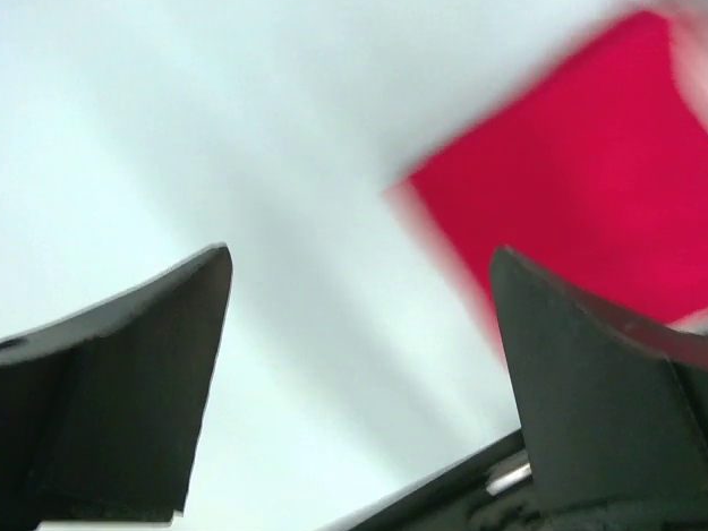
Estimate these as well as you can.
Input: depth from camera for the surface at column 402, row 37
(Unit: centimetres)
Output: 38.7 centimetres
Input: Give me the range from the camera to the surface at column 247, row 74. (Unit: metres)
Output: 0.412 metres
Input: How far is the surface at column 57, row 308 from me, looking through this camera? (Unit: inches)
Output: 18.0 inches
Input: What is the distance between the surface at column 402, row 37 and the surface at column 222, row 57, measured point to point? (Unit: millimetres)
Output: 171 millimetres
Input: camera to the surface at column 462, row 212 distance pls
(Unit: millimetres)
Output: 386 millimetres
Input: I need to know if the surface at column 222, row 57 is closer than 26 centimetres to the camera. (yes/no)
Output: no
